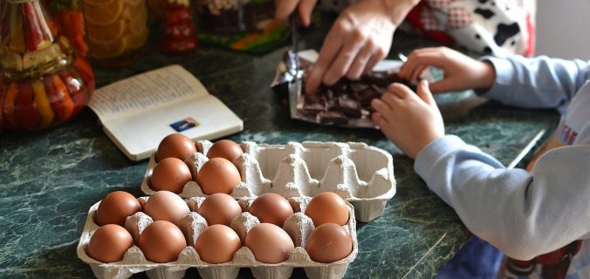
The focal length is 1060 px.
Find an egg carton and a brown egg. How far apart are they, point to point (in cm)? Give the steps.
Egg carton: pixel (304, 173), depth ≈ 110.0 cm
Brown egg: pixel (161, 241), depth ≈ 97.7 cm
Difference in the image plane ≈ 14.5 cm
Depth difference = 110.0 - 97.7 = 12.3 cm
Distance = √(difference in the image plane² + depth difference²) = √(14.5² + 12.3²) = 19.0 cm
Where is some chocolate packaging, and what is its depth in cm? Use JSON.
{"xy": [340, 93], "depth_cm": 128.7}
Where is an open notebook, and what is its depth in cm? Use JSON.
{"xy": [160, 110], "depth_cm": 126.8}
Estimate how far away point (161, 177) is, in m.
1.071
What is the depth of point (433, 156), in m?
1.152
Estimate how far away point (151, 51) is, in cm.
142.4
